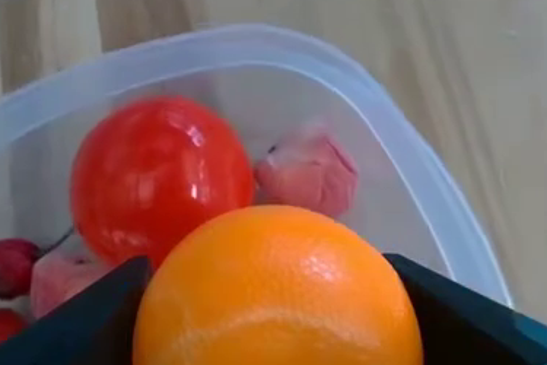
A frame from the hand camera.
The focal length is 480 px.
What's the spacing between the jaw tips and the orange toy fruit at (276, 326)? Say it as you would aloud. Four centimetres.
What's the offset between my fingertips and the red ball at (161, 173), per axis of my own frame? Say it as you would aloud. Left: three centimetres / up: two centimetres / forward: two centimetres.
